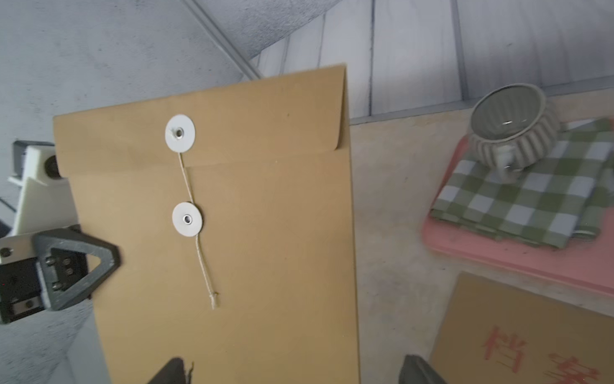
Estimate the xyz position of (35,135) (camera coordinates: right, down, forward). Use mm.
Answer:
(-538, -104, 539)

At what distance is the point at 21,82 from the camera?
1.708 ft

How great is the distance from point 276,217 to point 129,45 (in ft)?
2.212

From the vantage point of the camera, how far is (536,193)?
1.205ft

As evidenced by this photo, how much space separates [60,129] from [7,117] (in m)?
0.468

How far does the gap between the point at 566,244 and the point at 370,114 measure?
0.473 metres

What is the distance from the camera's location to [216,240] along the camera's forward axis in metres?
0.204

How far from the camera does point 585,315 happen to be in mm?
292

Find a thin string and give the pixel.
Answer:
(200, 258)

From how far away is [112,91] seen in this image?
2.036 ft

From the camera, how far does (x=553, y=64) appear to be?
0.451 metres

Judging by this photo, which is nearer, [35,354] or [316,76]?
[316,76]

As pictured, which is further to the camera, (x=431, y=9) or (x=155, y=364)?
(x=431, y=9)

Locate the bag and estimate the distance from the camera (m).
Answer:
(247, 326), 0.209 m

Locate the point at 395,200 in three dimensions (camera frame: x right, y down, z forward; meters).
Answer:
(0.160, 0.016, 0.517)

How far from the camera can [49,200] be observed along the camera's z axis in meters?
0.239

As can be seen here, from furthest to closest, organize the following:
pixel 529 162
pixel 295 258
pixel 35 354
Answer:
pixel 35 354 > pixel 529 162 > pixel 295 258

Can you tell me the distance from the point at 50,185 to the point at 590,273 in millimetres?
536

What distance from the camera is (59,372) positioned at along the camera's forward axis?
64.2 centimetres
